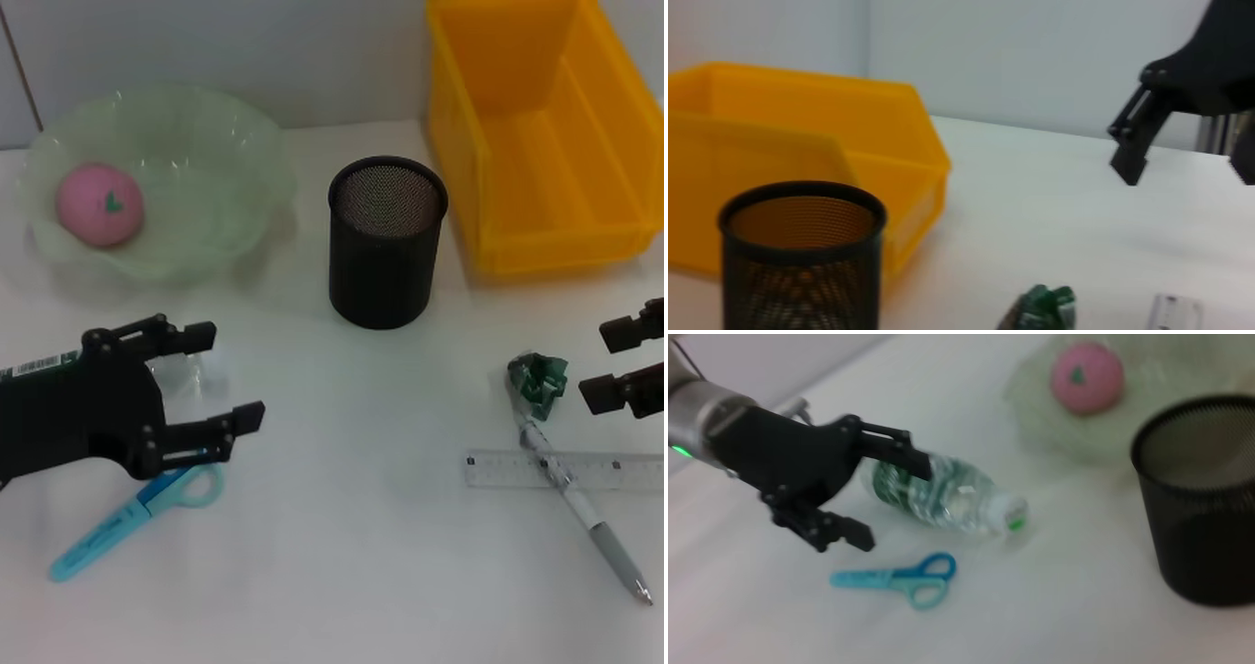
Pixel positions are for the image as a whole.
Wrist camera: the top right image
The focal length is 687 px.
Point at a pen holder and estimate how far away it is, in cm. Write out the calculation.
Pixel: (804, 297)
Opposite edges: (722, 283), (879, 283)
Span in the image = 879 - 722 = 157 px
Physical span: about 7.4 cm
Depth = focal length * physical span / span in the image = 687 * 7.4 / 157 = 32.4 cm
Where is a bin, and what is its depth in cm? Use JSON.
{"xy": [759, 150], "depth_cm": 42.5}
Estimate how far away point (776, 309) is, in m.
0.312
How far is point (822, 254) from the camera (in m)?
0.303
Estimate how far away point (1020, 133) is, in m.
0.811
